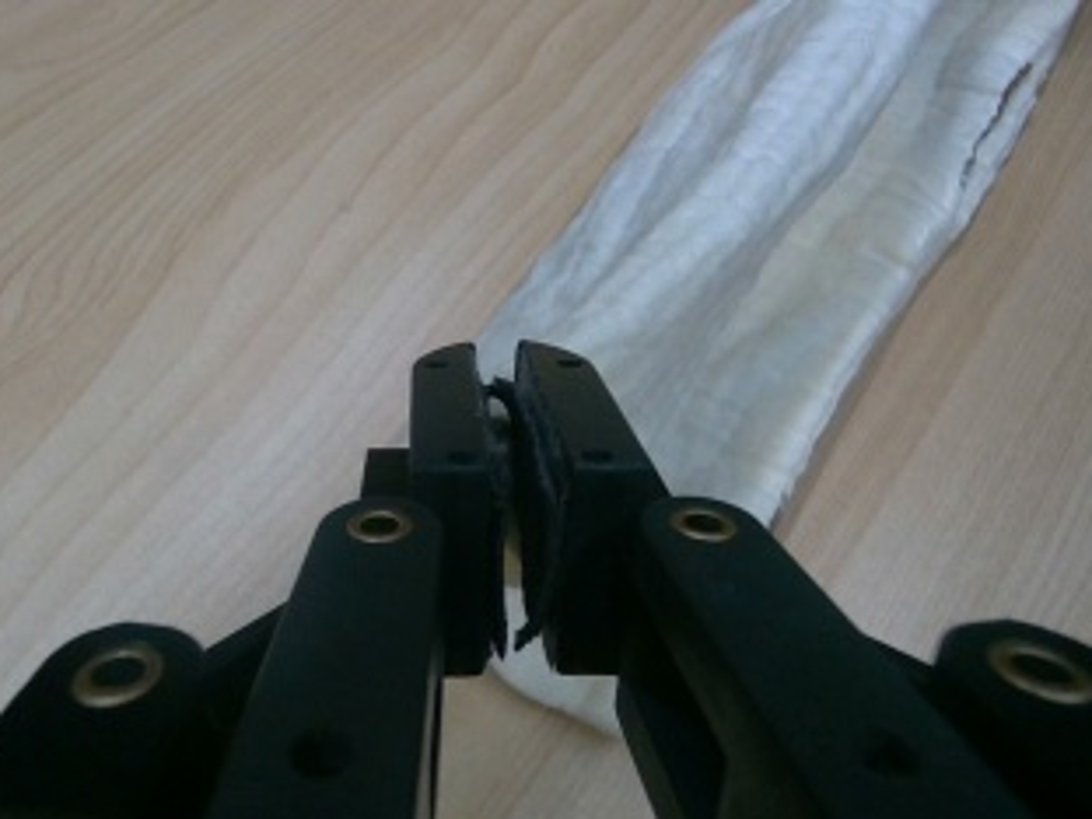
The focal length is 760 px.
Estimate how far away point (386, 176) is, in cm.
21.4
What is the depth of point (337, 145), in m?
0.22
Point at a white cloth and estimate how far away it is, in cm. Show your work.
Location: (754, 243)
Endpoints: (660, 109), (917, 279)
Size in the image = √((917 - 660)² + (279 - 109)²) = 308 px
Actual size ≈ 8.3 cm
Depth = focal length · actual size / size in the image = 760 · 8.3 / 308 = 20.5 cm
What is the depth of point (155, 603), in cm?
15.7
